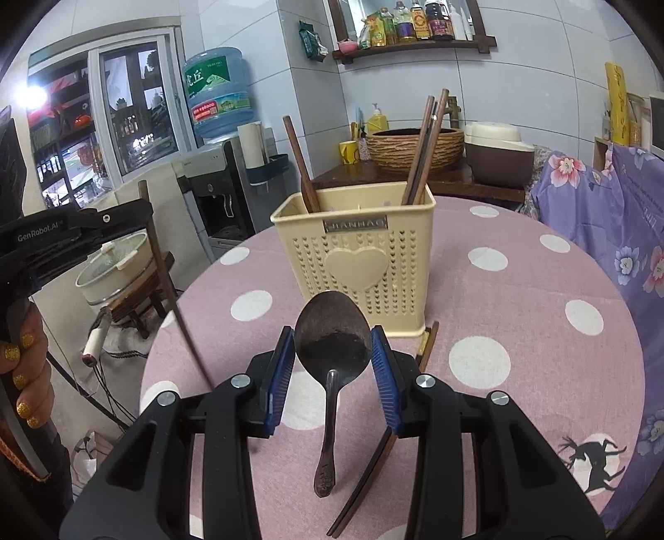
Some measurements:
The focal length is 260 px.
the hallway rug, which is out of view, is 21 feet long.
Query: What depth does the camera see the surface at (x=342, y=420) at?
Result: ~20.7 centimeters
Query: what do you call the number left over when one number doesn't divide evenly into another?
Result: the remainder
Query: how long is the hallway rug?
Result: the hallway rug is 21 feet long.
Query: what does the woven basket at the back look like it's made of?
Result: wicker or a similar woven material
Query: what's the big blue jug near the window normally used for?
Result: it's normally used to supply drinking water, often from a dispenser.
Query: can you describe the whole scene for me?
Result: it's a home kitchen or dining area with a round table covered in a pink cloth with white dots. a cream holder with chopsticks sits on the table, and a black gripper with blue tips reaches in from the front. behind it are tiled walls, a window, a water jug and a shelf of bottles.
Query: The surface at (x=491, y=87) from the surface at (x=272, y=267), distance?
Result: ~116.8 centimeters
